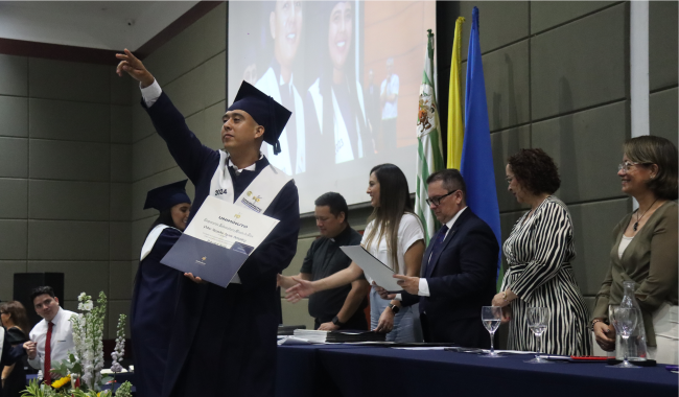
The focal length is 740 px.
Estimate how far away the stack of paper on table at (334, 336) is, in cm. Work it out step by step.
Edges: (293, 335), (385, 337)
Actual size ≈ 36.1 cm
Size in the image = √((385 − 293)² + (337 − 335)²) = 92 px
Distance = focal length × actual size ÷ size in the image = 740 × 36.1 ÷ 92 = 290.4 cm
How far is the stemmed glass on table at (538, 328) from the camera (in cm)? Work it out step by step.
Edges: (538, 306), (538, 363)
Actual size ≈ 16.1 cm
Size in the image = 363 − 306 = 57 px
Distance = focal length × actual size ÷ size in the image = 740 × 16.1 ÷ 57 = 209.0 cm
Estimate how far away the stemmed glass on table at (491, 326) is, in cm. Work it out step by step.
Edges: (492, 305), (492, 356)
Actual size ≈ 15.1 cm
Size in the image = 356 − 305 = 51 px
Distance = focal length × actual size ÷ size in the image = 740 × 15.1 ÷ 51 = 219.1 cm
